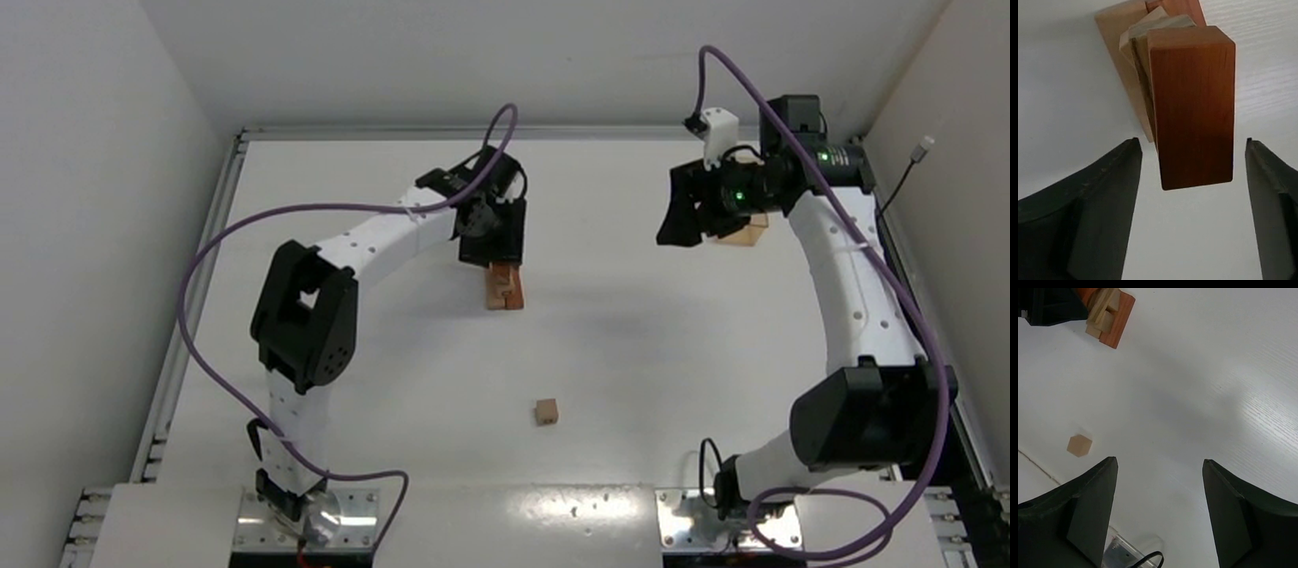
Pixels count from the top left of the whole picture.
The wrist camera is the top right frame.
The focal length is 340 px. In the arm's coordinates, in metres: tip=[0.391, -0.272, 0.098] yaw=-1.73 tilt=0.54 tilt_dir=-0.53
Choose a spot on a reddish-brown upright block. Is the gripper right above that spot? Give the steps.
Reddish-brown upright block: pixel (1191, 103)
Where the gripper would land: (1191, 145)
Offset right in the image ≈ -0.002 m
Offset up in the image ≈ 0.027 m
Image right, in the arm's axes = (cos(yaw), sin(yaw)) = (cos(-1.73), sin(-1.73)) = (-0.159, -0.987)
Image up, in the arm's axes = (-sin(yaw), cos(yaw)) = (0.987, -0.159)
Move = offset right · image right + offset up · image up = -0.002 · (-0.159, -0.987) + 0.027 · (0.987, -0.159) = (0.027, -0.002) m
New position = tip + move = (0.391, -0.272) + (0.027, -0.002) = (0.418, -0.274) m
Distance to move = √(0.027² + (-0.002)²) = 0.027 m
Lined up (within 0.02 m)? 0.027 ≥ 0.02, so no
